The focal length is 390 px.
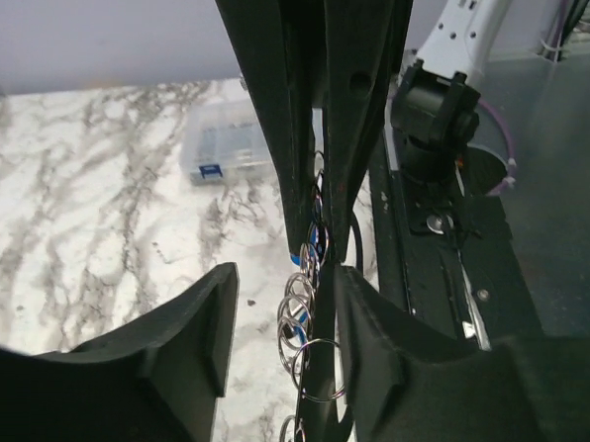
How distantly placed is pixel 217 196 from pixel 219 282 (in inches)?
16.68

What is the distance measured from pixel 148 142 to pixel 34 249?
0.742 feet

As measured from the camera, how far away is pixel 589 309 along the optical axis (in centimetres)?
37.5

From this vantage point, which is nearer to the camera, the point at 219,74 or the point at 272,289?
the point at 272,289

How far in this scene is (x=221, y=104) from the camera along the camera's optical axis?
0.61 m

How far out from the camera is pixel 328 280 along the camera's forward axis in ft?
0.56

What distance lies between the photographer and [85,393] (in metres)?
0.05

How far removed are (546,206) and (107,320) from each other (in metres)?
0.53

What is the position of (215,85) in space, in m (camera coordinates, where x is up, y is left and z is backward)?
(0.246, 0.144, -0.708)

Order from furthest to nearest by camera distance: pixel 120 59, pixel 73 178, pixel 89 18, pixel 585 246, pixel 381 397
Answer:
pixel 120 59
pixel 89 18
pixel 73 178
pixel 585 246
pixel 381 397

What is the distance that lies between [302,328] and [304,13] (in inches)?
4.90

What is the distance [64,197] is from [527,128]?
2.212 feet

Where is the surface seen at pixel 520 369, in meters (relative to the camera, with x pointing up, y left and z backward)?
(-0.012, -0.019, -0.031)

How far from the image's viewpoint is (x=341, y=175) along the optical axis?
15.5cm

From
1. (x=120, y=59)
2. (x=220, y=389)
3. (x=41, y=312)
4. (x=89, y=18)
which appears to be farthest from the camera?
(x=120, y=59)

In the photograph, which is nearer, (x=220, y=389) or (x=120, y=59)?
(x=220, y=389)

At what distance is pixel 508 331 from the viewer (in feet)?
1.22

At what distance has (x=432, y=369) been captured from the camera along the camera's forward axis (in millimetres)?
41

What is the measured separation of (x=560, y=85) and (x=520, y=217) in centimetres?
29.3

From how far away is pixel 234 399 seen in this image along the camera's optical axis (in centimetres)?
36.3

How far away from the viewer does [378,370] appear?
0.07 m

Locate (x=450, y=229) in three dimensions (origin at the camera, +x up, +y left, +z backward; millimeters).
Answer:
(-10, -182, -449)

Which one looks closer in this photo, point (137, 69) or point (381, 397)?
point (381, 397)
